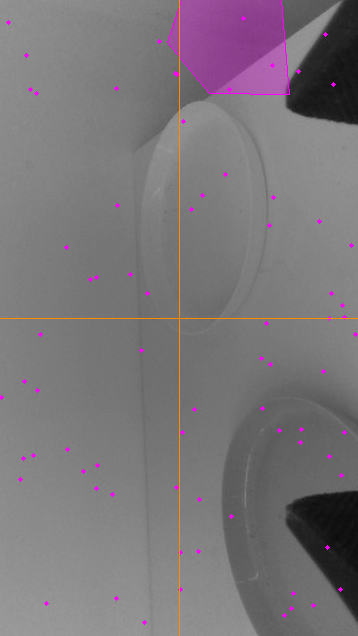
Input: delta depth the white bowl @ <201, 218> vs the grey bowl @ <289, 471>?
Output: 4.6 in
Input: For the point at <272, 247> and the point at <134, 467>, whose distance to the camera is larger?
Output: the point at <134, 467>
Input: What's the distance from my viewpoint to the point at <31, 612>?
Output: 22.7 in
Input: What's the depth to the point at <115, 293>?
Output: 25.8 in
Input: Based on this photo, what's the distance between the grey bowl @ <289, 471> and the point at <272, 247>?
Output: 6.3 in
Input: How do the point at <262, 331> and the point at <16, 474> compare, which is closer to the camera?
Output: the point at <262, 331>
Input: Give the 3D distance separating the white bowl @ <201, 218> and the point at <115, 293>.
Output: 6.2 in
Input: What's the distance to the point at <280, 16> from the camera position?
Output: 26.6 in
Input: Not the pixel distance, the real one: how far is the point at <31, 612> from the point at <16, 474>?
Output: 5.1 in
